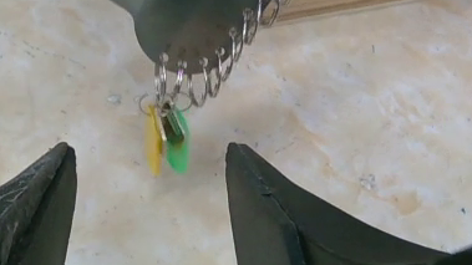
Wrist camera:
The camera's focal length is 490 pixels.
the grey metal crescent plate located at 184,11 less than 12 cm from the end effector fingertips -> Yes
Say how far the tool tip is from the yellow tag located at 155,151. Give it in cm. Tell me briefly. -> Roughly 13.8 cm.
